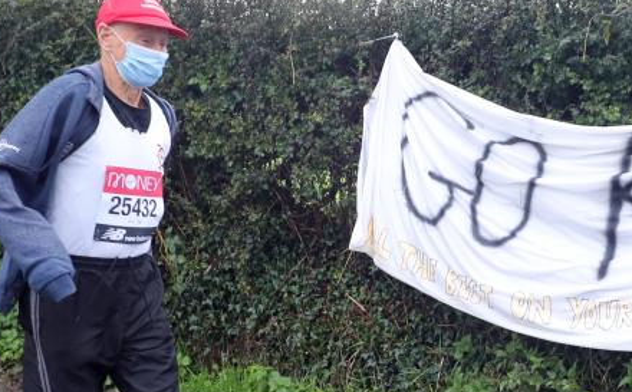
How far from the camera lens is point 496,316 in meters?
4.37

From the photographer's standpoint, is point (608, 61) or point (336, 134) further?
point (336, 134)

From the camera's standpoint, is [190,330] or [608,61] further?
[190,330]

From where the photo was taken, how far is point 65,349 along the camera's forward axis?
11.2 ft

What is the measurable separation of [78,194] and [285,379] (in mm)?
2190

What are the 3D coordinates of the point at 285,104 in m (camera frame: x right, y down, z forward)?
(-0.15, -0.48, 5.26)

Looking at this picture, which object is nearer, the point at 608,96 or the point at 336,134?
the point at 608,96

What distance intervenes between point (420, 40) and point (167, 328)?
6.73ft

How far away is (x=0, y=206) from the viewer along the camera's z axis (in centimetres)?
325

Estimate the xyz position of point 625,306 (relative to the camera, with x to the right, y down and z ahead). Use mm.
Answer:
(1306, 465, 3940)

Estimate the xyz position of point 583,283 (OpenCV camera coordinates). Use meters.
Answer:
(1.16, 0.38, 4.08)

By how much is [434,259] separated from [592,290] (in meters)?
0.87

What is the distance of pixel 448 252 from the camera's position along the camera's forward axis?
4.59 metres

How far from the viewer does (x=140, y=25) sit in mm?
3593

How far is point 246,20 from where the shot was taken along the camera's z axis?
545cm

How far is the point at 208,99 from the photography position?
5564mm

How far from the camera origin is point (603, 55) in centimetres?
422

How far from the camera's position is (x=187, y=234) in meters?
5.87

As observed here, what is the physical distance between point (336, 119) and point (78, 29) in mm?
2031

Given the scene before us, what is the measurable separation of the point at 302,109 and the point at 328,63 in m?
0.30

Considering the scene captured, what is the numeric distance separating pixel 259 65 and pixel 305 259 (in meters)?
1.08
